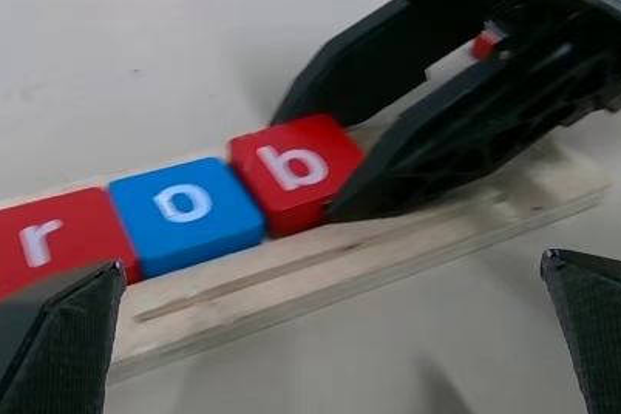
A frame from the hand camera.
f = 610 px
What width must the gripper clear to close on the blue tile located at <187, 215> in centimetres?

3.1

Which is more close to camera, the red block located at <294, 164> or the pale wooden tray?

pale wooden tray

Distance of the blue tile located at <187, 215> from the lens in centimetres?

15.1

